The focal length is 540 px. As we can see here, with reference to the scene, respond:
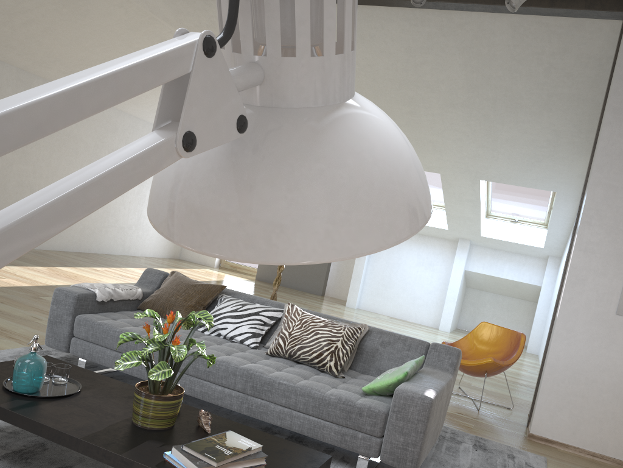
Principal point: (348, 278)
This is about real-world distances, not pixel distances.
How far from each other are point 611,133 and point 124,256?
948cm

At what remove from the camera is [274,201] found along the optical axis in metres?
0.24

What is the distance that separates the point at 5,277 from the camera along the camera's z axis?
622 cm

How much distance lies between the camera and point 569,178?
7.03m

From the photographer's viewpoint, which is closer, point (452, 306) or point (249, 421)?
point (249, 421)

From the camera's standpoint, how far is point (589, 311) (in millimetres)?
4103

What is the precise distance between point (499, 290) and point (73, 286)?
27.0ft

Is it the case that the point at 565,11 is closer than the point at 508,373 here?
Yes

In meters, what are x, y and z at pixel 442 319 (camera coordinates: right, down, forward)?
(1.70, 0.74, 9.87)

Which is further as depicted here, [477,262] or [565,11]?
[477,262]

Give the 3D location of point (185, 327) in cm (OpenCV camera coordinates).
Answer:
(-69, 21, 229)

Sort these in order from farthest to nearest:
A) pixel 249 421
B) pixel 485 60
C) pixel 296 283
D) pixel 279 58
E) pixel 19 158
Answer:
pixel 296 283, pixel 19 158, pixel 485 60, pixel 249 421, pixel 279 58

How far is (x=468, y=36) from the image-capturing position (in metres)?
5.38

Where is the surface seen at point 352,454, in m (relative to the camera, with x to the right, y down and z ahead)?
(0.02, 1.02, 3.15)

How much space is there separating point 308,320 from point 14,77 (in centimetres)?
757

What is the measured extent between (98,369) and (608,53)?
5121 millimetres

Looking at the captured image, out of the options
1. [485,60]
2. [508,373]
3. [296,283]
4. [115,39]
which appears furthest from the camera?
[296,283]

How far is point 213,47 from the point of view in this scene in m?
0.20

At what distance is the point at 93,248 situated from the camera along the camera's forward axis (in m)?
10.4

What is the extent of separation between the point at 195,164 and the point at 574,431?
445 centimetres

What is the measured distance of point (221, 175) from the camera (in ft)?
0.80

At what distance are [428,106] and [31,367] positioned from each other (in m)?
5.53

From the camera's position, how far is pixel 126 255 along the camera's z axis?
11244 millimetres
